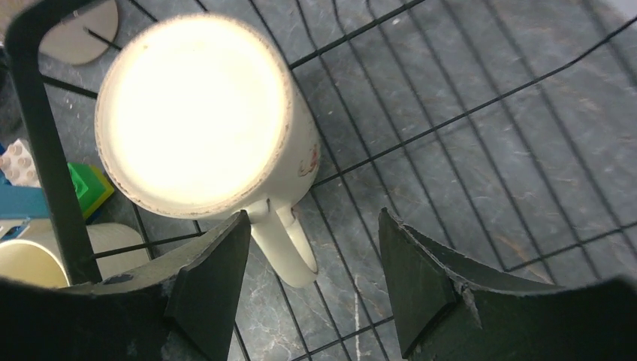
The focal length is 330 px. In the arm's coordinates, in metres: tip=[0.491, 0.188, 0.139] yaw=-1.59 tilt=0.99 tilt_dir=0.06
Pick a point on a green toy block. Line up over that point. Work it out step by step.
Green toy block: pixel (94, 188)
Spot straight below the gripper: (334, 216)
Offset right in the picture ~ -0.206 m
Offset up in the picture ~ 0.023 m
Picture right, in the arm's axes = (cos(yaw), sin(yaw)) = (cos(-1.59), sin(-1.59)) = (-0.019, -1.000)
Picture up, in the arm's axes = (-sin(yaw), cos(yaw)) = (1.000, -0.019)
Move = offset right * picture right + offset up * picture up = -0.206 * (-0.019, -1.000) + 0.023 * (1.000, -0.019) = (0.027, 0.206) m
New position = tip + move = (0.491, 0.188) + (0.027, 0.206) = (0.518, 0.394) m
Distance to move = sqrt(0.027**2 + 0.206**2) = 0.208 m
Already lined up (within 0.02 m)? 0.208 >= 0.02, so no
